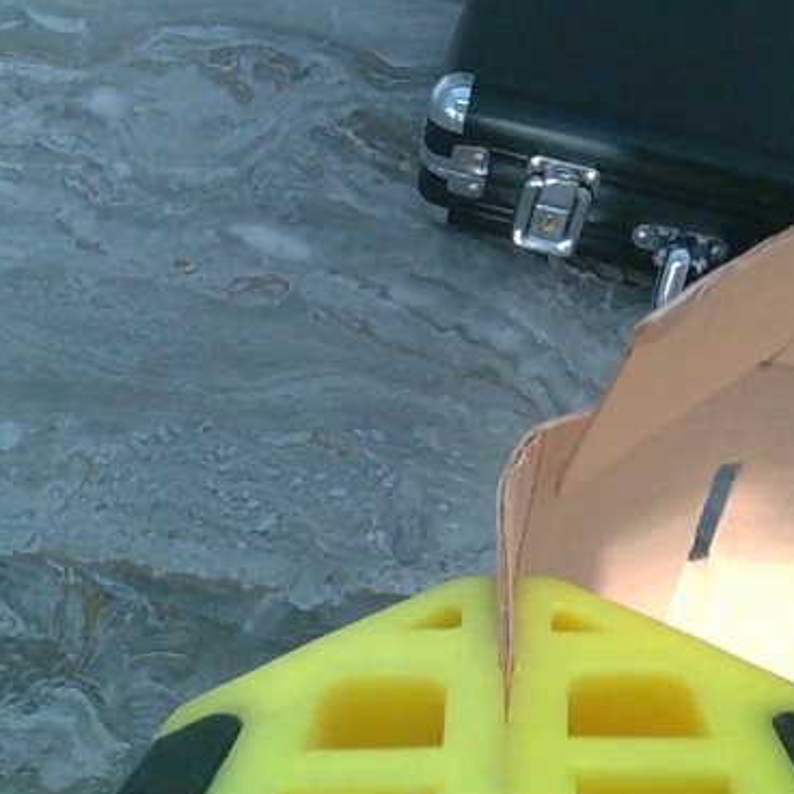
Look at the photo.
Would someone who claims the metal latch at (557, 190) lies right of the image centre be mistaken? No
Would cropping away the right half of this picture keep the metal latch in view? No
